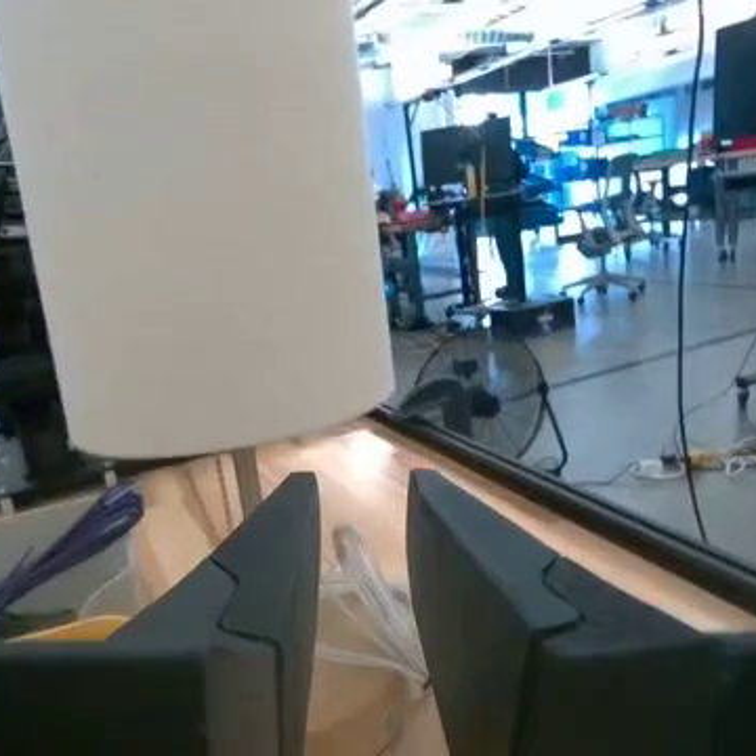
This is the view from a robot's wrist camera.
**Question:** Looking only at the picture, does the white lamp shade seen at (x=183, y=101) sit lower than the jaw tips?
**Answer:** No

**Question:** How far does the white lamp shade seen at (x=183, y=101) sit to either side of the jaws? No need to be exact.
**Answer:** Left 5 centimeters

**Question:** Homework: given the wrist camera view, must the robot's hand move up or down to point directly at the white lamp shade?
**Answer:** Up

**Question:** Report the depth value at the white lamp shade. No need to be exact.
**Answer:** Approx. 24 centimeters

